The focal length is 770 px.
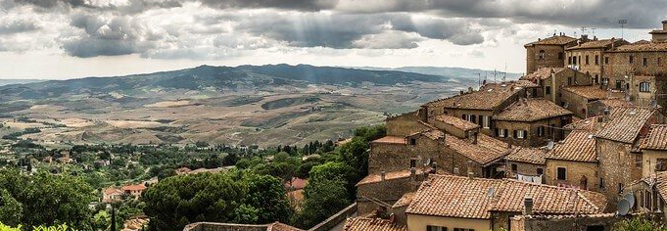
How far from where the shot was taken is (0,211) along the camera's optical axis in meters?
42.8

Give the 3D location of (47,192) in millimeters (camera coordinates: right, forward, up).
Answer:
(-17604, 48080, -4735)

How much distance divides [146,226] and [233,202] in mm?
7760

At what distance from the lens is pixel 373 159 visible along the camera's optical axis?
180 feet

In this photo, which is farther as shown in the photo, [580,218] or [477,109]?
[477,109]

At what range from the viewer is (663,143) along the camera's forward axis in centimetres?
3552

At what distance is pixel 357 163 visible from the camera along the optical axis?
64986 millimetres

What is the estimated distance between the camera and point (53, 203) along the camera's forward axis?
48.0 metres

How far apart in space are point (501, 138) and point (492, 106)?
9.82 feet

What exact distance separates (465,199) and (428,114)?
32.3m

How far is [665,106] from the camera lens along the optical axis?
220 feet

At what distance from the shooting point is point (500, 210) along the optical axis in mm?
31537

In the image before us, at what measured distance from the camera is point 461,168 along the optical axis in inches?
2039

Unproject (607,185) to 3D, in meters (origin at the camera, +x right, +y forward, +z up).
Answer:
(14.26, 39.72, -3.64)

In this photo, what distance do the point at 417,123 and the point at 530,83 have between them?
18.8 m

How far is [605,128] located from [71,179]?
3333 centimetres

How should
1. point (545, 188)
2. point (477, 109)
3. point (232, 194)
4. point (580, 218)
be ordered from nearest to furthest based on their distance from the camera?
1. point (580, 218)
2. point (545, 188)
3. point (232, 194)
4. point (477, 109)

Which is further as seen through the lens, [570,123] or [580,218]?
[570,123]

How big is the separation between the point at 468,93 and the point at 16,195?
137 ft

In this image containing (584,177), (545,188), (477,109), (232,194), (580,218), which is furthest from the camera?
(477,109)

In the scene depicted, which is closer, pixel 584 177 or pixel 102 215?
pixel 584 177

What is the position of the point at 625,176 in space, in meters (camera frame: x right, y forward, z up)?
(14.56, 38.08, -3.05)

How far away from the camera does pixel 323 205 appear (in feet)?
188
